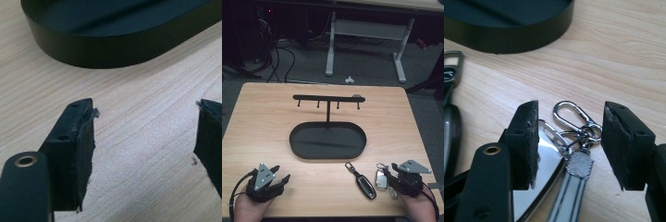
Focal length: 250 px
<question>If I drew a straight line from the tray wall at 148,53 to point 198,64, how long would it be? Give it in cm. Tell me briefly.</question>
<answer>The real-world distance between the tray wall at 148,53 and point 198,64 is approximately 3.9cm.</answer>
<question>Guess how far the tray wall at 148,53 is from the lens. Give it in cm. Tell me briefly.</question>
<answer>From the lens, the tray wall at 148,53 is about 19.3cm away.</answer>
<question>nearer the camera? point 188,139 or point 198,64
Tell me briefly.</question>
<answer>In the depth comparison of point 188,139 and point 198,64, the closer one is point 188,139.</answer>
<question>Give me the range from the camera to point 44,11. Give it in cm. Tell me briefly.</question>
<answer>Along the camera's viewing axis, point 44,11 is 25.1cm out.</answer>
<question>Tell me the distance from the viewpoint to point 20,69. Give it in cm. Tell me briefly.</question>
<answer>Point 20,69 lies at roughly 20.6cm from the camera.</answer>
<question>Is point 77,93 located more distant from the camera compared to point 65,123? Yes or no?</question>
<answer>Yes</answer>
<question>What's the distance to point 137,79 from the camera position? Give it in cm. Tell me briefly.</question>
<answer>The camera sees point 137,79 at a depth of 18.7cm.</answer>
